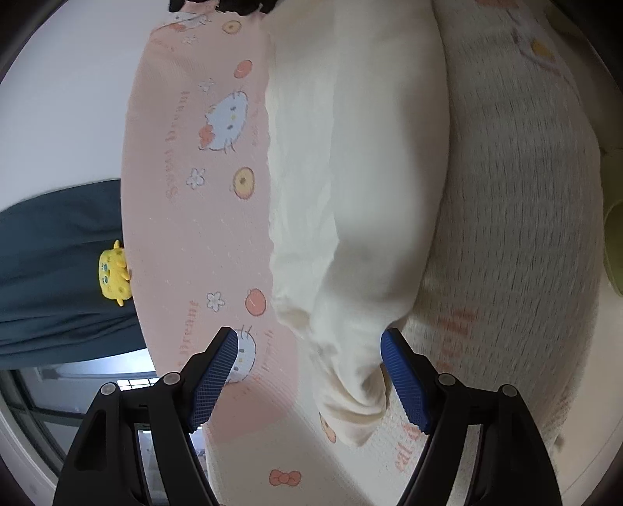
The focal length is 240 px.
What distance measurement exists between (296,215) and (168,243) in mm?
366

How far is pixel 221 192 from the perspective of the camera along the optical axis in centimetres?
48.4

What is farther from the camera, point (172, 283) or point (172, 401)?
point (172, 283)

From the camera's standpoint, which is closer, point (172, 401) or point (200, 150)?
point (172, 401)

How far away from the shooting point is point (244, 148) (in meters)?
0.455

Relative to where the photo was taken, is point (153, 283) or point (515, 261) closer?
point (515, 261)

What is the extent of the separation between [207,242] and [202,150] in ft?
0.712

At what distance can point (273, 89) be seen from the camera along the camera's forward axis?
1.167 feet

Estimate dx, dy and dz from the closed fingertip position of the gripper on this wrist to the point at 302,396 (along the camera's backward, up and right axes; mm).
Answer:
(-276, -224, -13)

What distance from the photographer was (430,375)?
7.6 cm

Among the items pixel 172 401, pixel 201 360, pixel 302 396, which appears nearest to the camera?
pixel 172 401

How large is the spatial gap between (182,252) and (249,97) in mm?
396

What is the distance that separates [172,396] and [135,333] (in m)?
0.785

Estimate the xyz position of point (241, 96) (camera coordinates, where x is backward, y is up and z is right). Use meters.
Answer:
(-0.444, 0.381, -0.156)

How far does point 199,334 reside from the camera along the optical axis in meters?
0.549

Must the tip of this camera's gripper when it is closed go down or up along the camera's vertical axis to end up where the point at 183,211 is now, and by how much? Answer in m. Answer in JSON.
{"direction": "up", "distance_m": 0.151}

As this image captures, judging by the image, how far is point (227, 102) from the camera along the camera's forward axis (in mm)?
454

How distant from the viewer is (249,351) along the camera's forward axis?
52.6 cm

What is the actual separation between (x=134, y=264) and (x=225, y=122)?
0.444 meters

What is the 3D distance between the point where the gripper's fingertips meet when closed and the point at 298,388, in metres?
0.367

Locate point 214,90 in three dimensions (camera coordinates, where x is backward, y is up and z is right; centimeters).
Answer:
(-45.2, 42.5, -23.7)

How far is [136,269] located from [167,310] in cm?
14.9

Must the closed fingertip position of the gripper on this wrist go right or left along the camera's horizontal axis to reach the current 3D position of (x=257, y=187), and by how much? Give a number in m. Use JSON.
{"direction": "left", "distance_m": 0.104}

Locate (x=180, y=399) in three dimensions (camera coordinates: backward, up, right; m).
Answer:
(-0.064, -0.048, -0.045)

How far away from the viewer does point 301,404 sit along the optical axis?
405 millimetres

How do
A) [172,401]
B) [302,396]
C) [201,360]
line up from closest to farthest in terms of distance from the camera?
1. [172,401]
2. [201,360]
3. [302,396]

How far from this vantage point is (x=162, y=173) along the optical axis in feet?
1.603
